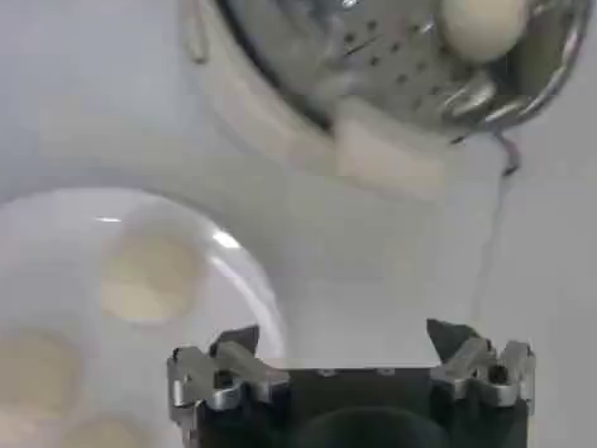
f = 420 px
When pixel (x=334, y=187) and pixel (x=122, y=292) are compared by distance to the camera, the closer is pixel (x=122, y=292).
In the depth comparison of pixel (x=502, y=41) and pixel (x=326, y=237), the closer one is pixel (x=502, y=41).
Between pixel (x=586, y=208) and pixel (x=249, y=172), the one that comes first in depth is pixel (x=249, y=172).
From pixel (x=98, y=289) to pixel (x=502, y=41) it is thirty-nine centimetres.
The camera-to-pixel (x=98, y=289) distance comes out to thirty-six centimetres.
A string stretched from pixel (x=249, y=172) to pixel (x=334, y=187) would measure ten centimetres.
